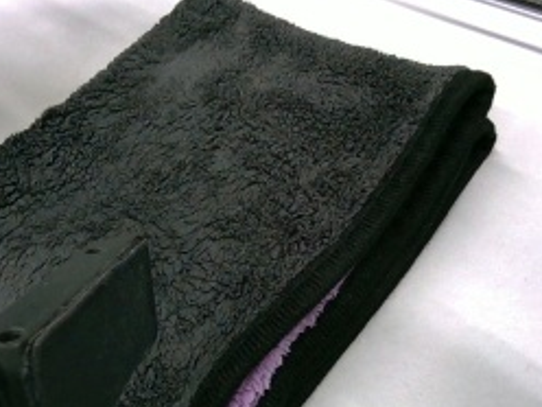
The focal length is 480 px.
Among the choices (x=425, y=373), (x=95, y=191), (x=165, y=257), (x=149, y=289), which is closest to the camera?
(x=149, y=289)

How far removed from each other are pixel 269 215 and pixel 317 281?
0.028 metres

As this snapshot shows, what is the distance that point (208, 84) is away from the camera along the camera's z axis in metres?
0.189

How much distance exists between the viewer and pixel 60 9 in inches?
11.55

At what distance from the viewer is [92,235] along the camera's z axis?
0.153 metres

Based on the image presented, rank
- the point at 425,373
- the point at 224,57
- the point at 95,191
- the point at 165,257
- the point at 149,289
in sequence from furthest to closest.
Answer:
the point at 224,57
the point at 95,191
the point at 165,257
the point at 425,373
the point at 149,289

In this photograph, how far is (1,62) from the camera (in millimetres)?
271

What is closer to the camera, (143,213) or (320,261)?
(320,261)

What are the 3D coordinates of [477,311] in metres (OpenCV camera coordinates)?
(0.059, 0.031, 0.130)

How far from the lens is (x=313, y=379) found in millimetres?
128

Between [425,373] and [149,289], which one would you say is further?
[425,373]

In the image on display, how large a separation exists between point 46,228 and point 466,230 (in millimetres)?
136

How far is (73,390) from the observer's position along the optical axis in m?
0.067

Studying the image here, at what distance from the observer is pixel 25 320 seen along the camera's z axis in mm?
64

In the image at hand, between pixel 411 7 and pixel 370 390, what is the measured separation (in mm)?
178

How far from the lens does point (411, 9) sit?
0.220 m

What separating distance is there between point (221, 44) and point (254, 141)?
6.0cm

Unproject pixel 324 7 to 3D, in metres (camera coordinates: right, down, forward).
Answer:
(0.027, -0.097, 0.236)

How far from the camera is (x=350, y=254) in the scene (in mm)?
129

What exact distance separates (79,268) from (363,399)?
0.273ft

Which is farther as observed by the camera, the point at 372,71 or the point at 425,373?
the point at 372,71

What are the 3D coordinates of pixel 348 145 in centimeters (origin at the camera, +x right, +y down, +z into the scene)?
(2.5, -1.8, 15.1)

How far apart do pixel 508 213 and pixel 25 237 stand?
0.157 meters
